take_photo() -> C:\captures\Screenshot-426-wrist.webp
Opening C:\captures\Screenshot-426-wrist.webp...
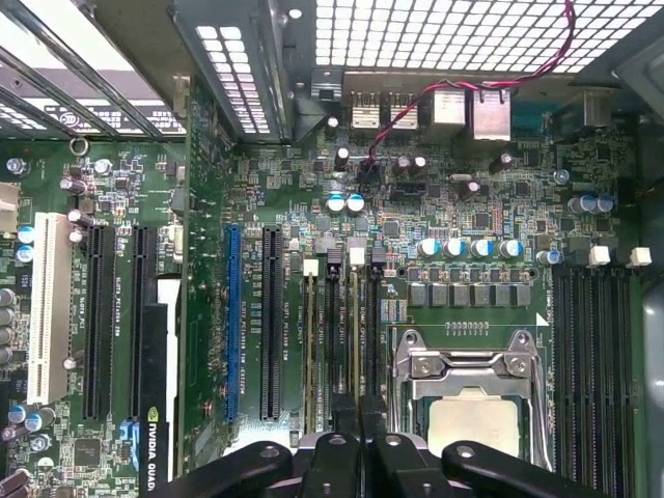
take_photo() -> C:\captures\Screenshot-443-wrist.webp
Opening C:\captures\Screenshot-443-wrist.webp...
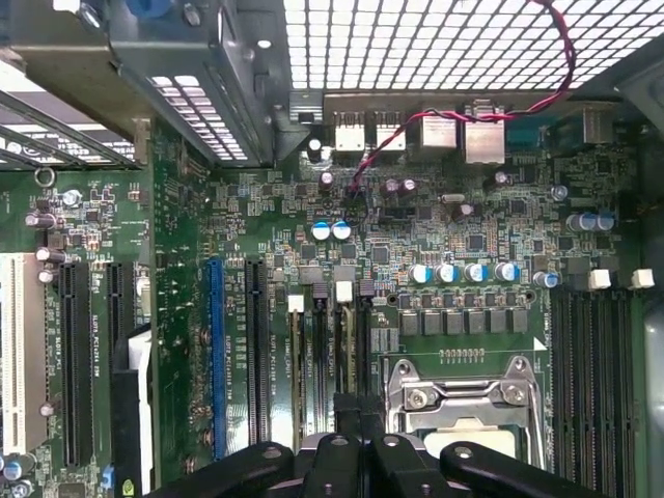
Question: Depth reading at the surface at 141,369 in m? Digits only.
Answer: 0.121

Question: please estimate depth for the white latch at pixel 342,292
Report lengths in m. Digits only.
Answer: 0.173

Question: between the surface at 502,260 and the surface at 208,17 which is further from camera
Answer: surface at 502,260

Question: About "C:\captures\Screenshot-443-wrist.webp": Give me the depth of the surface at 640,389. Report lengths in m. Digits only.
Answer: 0.196

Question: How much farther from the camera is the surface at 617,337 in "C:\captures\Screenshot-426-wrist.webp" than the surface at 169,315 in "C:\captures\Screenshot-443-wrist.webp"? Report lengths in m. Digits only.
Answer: 0.073

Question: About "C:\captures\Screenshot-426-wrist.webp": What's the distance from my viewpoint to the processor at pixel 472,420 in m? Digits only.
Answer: 0.193

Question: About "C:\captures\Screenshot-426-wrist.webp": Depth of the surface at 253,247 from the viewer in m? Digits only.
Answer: 0.201

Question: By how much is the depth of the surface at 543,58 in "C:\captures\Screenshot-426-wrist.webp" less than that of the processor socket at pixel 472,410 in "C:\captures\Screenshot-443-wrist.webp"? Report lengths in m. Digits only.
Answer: 0.028

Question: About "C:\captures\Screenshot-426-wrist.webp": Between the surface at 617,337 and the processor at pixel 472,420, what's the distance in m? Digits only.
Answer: 0.085

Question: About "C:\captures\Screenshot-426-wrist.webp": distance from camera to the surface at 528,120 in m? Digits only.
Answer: 0.205

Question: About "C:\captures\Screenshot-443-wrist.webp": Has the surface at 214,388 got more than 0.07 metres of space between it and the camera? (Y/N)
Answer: Y.

